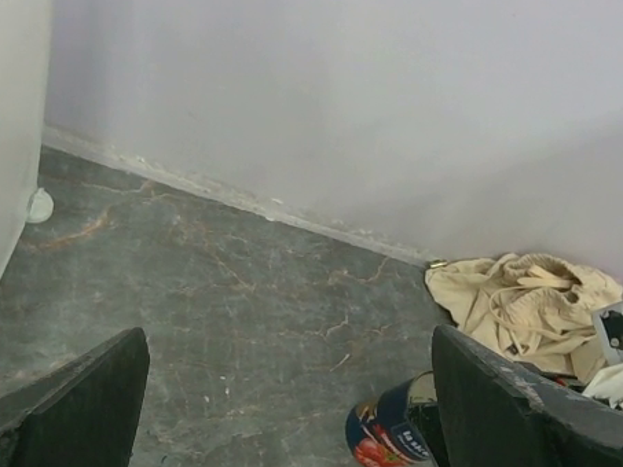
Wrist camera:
d_depth(the spot at pixel (149, 241), the spot at pixel (50, 309)): 8.1 centimeters
range delta the spot at pixel (296, 59) minus the spot at pixel (21, 102): 13.8 centimeters
camera proximity the spot at pixel (612, 309) vs the spot at pixel (413, 57): The spot at pixel (612, 309)
dist the spot at pixel (612, 309) to the spot at pixel (149, 241): 40.9 centimeters
the spot at pixel (43, 180) depth estimate: 51.8 centimeters
